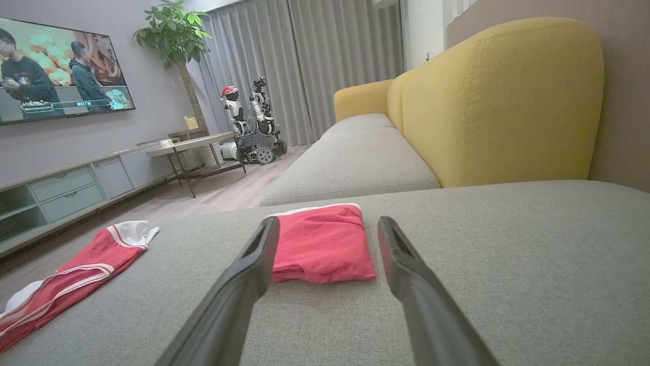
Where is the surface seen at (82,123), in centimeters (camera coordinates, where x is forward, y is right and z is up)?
(211.5, -214.8, 70.5)

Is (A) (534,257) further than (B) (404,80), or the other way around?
(B) (404,80)

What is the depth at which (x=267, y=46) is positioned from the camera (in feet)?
11.55

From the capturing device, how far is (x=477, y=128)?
568 mm

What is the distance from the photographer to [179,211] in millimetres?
1910

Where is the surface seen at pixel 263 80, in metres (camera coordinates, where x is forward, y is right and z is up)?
(2.984, -0.743, 1.476)

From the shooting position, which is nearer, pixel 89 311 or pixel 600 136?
pixel 89 311

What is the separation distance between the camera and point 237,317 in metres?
0.07

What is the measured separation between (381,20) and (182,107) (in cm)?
286.9

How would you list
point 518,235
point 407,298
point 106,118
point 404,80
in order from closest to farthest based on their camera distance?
1. point 407,298
2. point 518,235
3. point 404,80
4. point 106,118

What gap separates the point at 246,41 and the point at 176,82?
1130mm

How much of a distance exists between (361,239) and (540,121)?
1.715ft

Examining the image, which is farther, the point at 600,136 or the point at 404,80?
the point at 404,80

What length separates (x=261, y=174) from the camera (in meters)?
2.57

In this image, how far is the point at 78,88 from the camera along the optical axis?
2057 millimetres

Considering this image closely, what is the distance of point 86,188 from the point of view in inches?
72.64

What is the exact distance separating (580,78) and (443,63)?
320 millimetres

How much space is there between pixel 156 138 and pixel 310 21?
2.49 metres

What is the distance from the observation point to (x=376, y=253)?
323 mm

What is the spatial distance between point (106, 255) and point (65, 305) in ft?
0.35

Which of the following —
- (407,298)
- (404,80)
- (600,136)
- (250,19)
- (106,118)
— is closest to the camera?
(407,298)

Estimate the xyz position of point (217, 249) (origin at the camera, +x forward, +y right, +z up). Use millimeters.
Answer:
(418, -181, -77)

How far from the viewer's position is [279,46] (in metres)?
3.50
